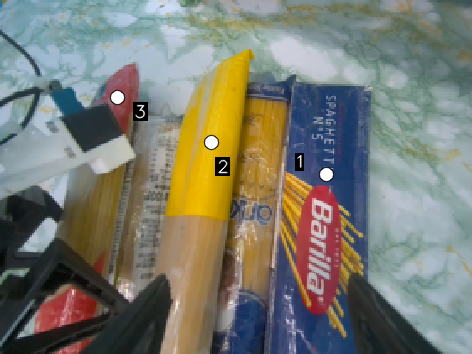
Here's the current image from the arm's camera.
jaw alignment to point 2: 3.5 cm to the left; 2.1 cm up
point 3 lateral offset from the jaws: 14.0 cm to the left
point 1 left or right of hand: right
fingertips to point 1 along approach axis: 9.1 cm
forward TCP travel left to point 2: 10.3 cm
